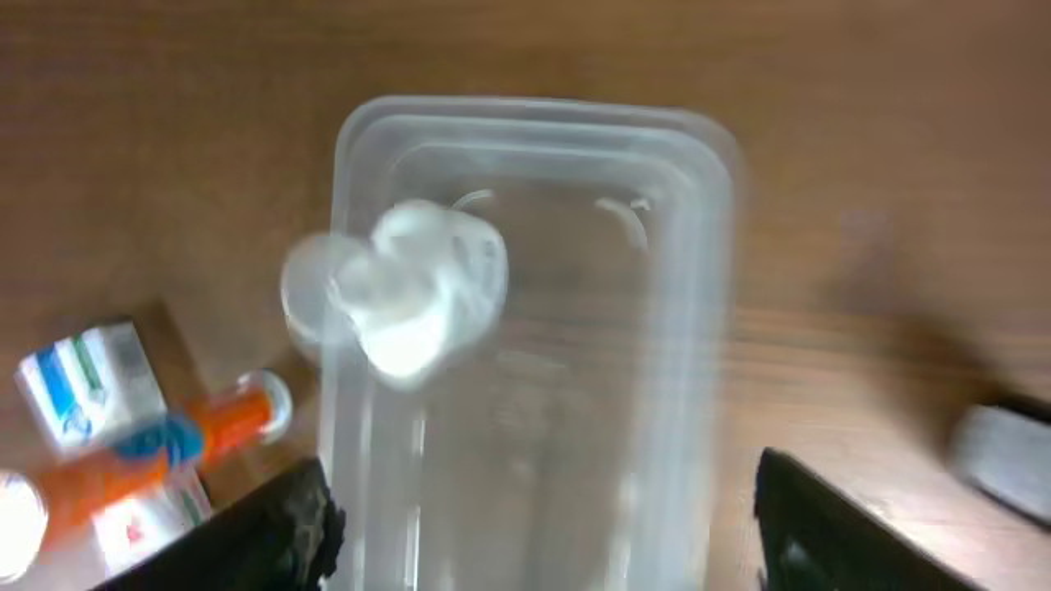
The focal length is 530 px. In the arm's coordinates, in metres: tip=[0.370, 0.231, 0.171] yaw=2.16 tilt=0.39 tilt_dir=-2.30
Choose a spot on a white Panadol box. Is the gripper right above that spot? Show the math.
White Panadol box: at (82, 386)
Going straight down, the gripper lands at: (559, 341)
Error right in the image ~ -0.249 m
Error up in the image ~ -0.025 m
Image right, in the arm's axes = (cos(yaw), sin(yaw)) = (cos(2.16), sin(2.16)) = (-0.556, 0.831)
Image up, in the arm's axes = (-sin(yaw), cos(yaw)) = (-0.831, -0.556)
Move = error right * image right + error up * image up = -0.249 * (-0.556, 0.831) + (-0.025) * (-0.831, -0.556) = (0.159, -0.193) m
Target = tip + move = (0.370, 0.231) + (0.159, -0.193) = (0.529, 0.038) m
Length of the move = sqrt(0.159**2 + (-0.193)**2) = 0.250 m
Lined up (within 0.02 m)? 0.250 >= 0.02, so no
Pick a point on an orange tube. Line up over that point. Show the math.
Orange tube: at (179, 440)
Going straight down, the gripper lands at: (559, 341)
Error right in the image ~ -0.156 m
Error up in the image ~ -0.034 m
Image right, in the arm's axes = (cos(yaw), sin(yaw)) = (cos(2.16), sin(2.16)) = (-0.556, 0.831)
Image up, in the arm's axes = (-sin(yaw), cos(yaw)) = (-0.831, -0.556)
Move = error right * image right + error up * image up = -0.156 * (-0.556, 0.831) + (-0.034) * (-0.831, -0.556) = (0.115, -0.111) m
Target = tip + move = (0.370, 0.231) + (0.115, -0.111) = (0.485, 0.120) m
Length of the move = sqrt(0.115**2 + (-0.111)**2) = 0.160 m
Already lined up (within 0.02 m)? 0.160 >= 0.02, so no
